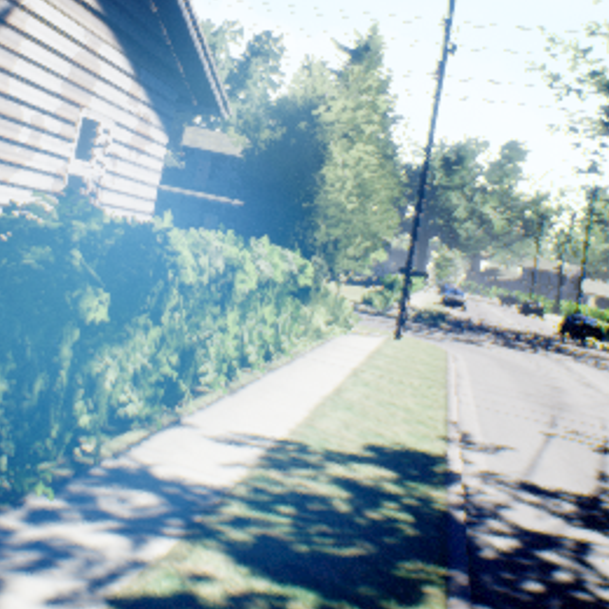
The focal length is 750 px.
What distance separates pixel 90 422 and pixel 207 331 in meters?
3.12

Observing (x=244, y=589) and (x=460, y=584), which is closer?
(x=244, y=589)

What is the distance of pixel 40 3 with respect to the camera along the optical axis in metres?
7.51

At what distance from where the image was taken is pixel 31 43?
24.7 feet

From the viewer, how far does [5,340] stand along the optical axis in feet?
17.2

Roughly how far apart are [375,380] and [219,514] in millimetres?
9429

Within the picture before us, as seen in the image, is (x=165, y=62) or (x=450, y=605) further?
(x=165, y=62)

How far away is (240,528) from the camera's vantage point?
652 centimetres

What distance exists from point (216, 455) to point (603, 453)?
8.40 meters

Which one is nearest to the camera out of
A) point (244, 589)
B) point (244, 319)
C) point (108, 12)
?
point (244, 589)

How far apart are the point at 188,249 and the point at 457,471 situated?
14.0 feet

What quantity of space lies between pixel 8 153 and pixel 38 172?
2.34ft

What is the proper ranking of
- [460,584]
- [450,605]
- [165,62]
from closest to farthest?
[450,605] → [460,584] → [165,62]

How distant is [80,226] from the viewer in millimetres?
6515

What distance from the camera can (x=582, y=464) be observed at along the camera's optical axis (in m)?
12.9

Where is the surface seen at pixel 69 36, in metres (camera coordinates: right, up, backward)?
(-2.81, 3.18, -8.24)

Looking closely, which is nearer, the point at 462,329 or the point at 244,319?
the point at 244,319

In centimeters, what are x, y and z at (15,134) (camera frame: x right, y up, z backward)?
(-318, 185, -771)

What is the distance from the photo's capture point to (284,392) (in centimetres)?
1255

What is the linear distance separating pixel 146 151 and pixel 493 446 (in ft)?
23.0

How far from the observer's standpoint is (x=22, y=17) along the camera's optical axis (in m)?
7.25

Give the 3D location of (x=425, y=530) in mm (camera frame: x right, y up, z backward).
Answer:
(1021, -1927, -7607)

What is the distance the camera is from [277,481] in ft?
26.1
